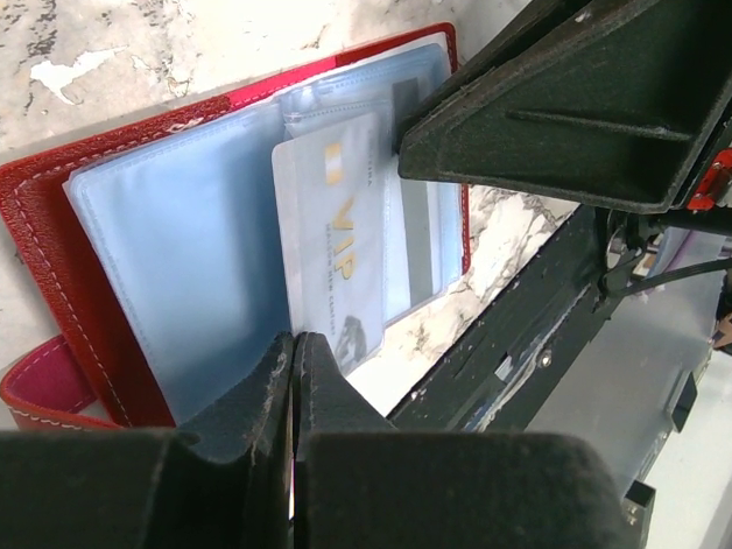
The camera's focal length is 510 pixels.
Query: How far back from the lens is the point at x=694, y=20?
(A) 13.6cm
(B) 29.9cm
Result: A
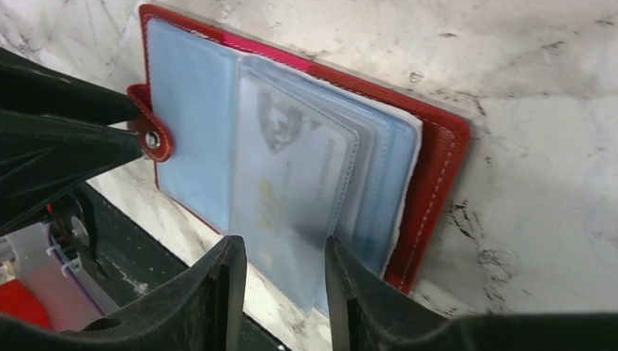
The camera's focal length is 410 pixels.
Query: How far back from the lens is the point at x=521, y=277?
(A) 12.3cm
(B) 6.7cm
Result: A
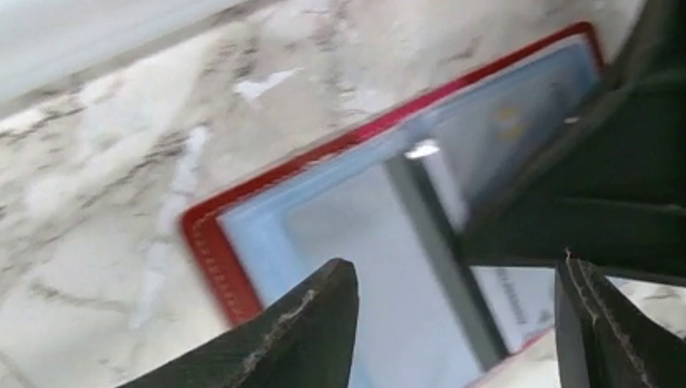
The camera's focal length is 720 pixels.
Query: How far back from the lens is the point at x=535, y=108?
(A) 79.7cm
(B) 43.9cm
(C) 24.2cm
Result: C
